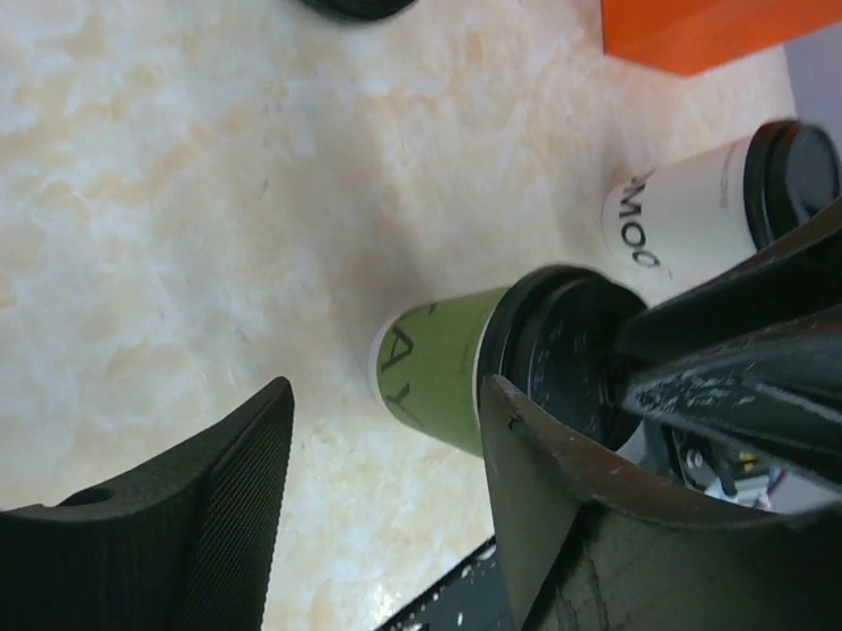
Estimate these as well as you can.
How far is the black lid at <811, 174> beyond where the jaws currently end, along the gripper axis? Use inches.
Measured along the approach axis, the fingertips are short of the black lid at <811, 174> by 7.2 in.
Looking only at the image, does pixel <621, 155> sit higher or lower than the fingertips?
In the image, pixel <621, 155> appears higher than the fingertips.
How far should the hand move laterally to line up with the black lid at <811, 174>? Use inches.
The lateral offset of the black lid at <811, 174> from the gripper fingertips is 9.4 in right.
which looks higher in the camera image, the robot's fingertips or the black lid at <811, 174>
In the camera image, the black lid at <811, 174> appears higher than the robot's fingertips.
